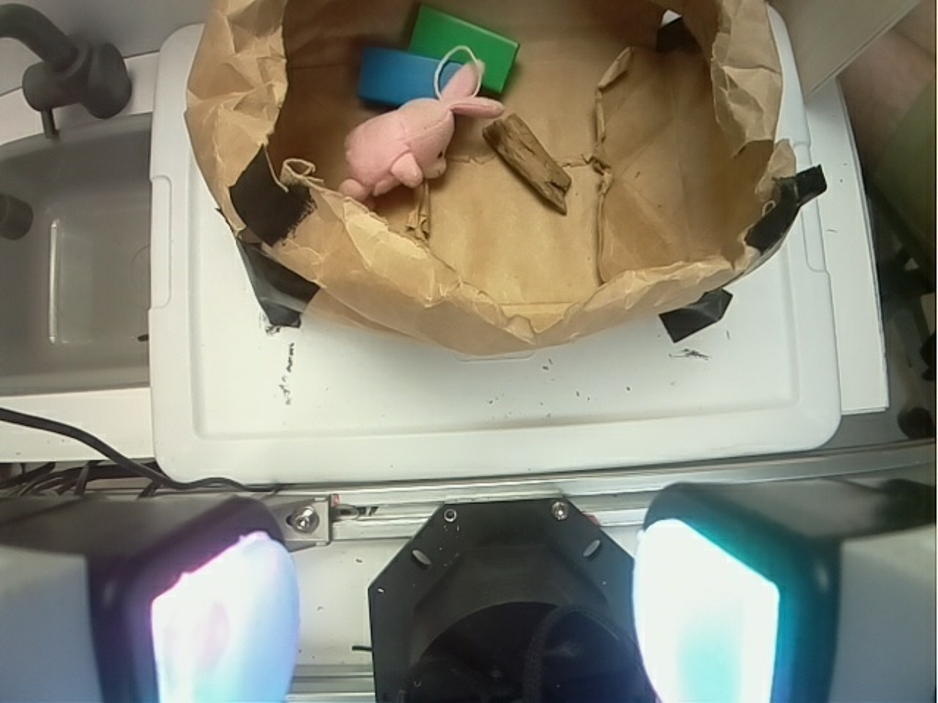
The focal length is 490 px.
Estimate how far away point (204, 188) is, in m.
0.294
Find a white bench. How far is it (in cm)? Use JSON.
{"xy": [484, 402], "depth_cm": 28.3}
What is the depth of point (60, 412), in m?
0.308
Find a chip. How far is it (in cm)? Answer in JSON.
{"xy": [528, 163], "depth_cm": 27.7}
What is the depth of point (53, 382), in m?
0.309
